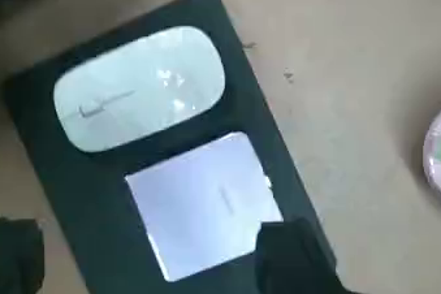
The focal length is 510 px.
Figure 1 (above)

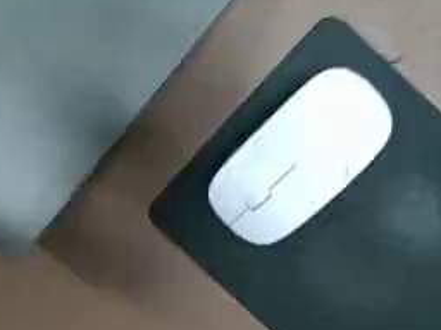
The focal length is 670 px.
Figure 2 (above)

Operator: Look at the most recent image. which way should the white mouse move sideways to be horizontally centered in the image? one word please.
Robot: Left.
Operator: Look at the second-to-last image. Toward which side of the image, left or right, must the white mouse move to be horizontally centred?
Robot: Right.
